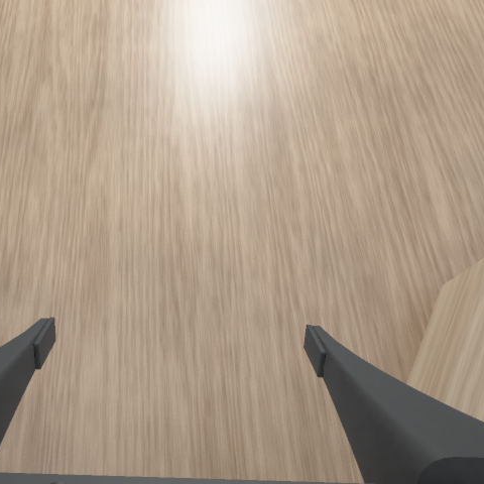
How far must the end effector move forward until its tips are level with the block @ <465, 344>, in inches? 0.7
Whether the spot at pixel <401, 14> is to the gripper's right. yes
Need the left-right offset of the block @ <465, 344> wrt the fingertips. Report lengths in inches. 3.8 right
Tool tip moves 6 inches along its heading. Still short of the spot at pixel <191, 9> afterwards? yes
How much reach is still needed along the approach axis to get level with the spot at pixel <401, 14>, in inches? 7.1
